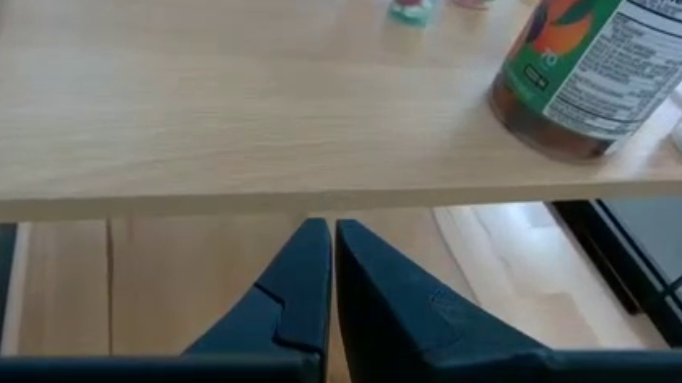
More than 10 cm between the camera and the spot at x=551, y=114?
Yes.
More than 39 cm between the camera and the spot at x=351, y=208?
No.
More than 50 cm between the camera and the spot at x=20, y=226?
No.
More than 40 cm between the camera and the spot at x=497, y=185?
No.
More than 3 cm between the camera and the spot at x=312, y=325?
Yes.
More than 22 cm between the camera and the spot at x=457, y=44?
Yes.
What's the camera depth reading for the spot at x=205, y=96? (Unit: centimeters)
Roughly 20.4 cm from the viewpoint.
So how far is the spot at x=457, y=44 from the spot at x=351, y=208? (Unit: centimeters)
The distance is about 13.6 cm.
